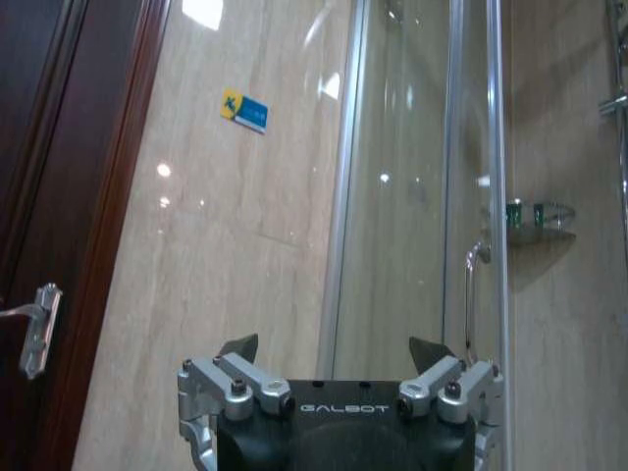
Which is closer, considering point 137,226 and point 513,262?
point 137,226

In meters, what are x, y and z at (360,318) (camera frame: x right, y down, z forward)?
(0.112, 0.165, 0.879)

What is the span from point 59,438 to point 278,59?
0.82 m

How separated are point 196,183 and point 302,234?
28.5 cm

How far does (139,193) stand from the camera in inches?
27.78

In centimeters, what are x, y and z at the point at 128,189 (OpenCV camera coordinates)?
(-41.0, -7.7, 68.0)

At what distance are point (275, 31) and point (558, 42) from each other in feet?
3.83

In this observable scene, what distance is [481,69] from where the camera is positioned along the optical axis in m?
0.61

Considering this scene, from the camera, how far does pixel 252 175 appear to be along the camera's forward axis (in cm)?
83.0

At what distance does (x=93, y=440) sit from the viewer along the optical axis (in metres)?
0.62

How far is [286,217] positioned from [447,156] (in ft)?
1.38

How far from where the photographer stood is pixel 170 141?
749mm

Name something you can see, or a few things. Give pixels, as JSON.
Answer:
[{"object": "glass shower door", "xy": [412, 187]}]

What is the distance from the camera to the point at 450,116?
630 millimetres

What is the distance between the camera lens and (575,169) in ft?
3.81

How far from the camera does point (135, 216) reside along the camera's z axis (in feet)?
2.28

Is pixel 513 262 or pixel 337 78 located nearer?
pixel 337 78

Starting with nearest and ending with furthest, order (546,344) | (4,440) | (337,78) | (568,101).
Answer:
1. (4,440)
2. (337,78)
3. (546,344)
4. (568,101)
